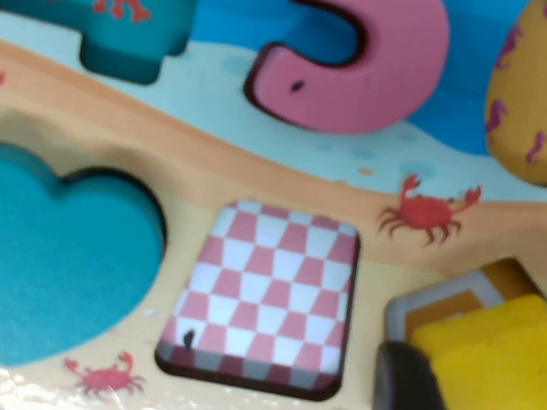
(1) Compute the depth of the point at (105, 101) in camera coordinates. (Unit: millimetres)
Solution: 87 millimetres.
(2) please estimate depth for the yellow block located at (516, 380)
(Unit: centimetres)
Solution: 9.3 centimetres.
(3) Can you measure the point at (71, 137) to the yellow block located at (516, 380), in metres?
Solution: 0.067 metres.
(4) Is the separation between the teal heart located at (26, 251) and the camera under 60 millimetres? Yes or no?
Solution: No.
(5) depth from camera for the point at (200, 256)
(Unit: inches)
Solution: 3.9 inches.
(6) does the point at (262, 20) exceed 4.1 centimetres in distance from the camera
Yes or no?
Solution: Yes.
